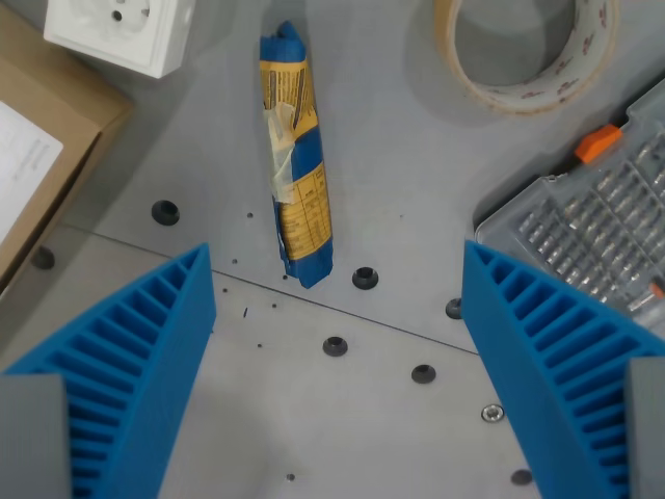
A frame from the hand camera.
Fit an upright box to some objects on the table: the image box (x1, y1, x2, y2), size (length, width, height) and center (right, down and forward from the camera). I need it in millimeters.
- blue yellow wrapped package: [260, 22, 332, 288], [149, 31, 38], [-21, -53, 377] mm

